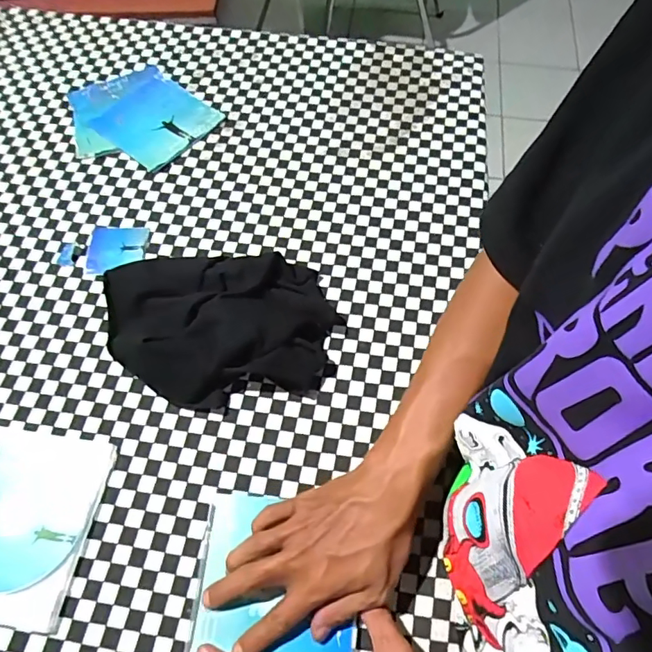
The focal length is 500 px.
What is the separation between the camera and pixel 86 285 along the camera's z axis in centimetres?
53.6

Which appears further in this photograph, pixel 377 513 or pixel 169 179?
pixel 169 179

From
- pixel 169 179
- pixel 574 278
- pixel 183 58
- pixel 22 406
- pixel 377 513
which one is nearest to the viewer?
pixel 574 278

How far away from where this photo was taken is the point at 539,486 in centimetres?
23.3

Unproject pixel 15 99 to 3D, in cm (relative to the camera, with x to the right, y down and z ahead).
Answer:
(-42.3, -30.9, 68.0)

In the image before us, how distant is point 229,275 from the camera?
50.1cm

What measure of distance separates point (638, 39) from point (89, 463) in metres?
0.486

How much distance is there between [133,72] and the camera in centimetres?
70.1

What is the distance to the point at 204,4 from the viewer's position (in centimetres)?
98.9

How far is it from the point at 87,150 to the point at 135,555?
48.3cm

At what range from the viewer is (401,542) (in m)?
0.359

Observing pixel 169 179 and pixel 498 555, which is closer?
pixel 498 555

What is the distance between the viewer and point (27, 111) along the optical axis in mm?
670

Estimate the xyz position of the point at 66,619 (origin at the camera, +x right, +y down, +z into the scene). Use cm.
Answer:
(-20.2, 22.8, 38.7)

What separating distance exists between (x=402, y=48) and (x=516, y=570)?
68.0cm

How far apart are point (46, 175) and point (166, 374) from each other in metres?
0.337

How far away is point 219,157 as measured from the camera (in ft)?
2.033

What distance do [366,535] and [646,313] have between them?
257 mm

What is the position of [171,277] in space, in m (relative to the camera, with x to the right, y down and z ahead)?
(-0.157, -0.049, 0.506)

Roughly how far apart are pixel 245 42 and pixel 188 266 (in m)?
0.404

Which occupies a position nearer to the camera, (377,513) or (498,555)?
(498,555)

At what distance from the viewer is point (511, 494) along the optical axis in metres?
0.247

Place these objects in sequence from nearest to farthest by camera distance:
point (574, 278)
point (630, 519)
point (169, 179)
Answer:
point (630, 519) → point (574, 278) → point (169, 179)
